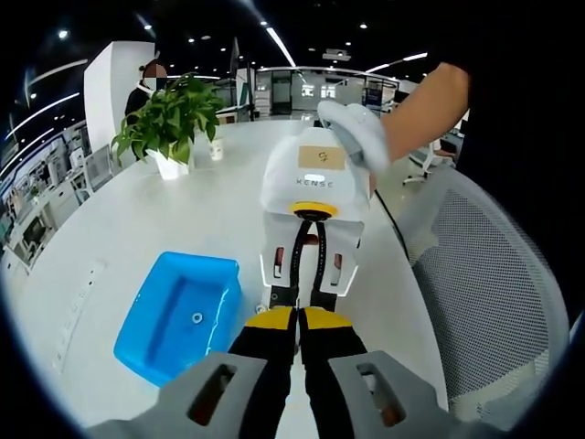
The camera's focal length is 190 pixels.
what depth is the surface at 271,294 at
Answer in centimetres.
15.6 cm
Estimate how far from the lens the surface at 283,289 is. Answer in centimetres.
15.6 cm
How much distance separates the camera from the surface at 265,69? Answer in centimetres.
449.6 cm
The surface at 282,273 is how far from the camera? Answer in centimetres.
15.9 cm
